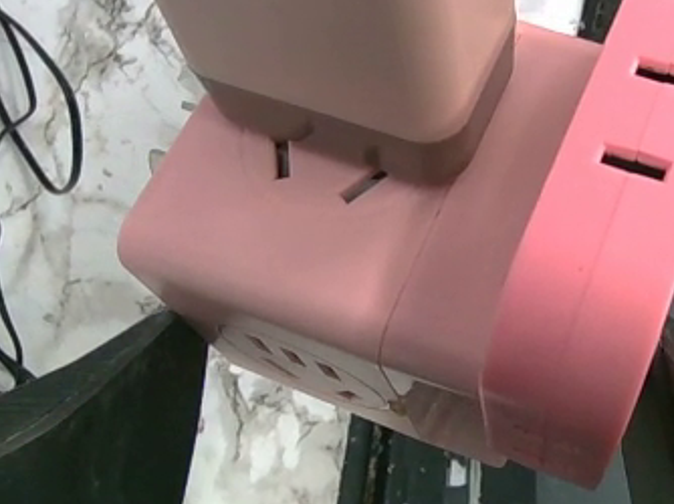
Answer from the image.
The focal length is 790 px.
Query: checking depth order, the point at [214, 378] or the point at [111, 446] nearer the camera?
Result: the point at [111, 446]
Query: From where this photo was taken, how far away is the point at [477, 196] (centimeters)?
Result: approx. 10.7 centimetres
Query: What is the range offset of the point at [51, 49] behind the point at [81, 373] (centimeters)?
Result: approx. 29.1 centimetres
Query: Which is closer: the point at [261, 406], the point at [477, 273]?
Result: the point at [477, 273]
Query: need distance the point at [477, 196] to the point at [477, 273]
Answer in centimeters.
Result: approx. 1.2 centimetres
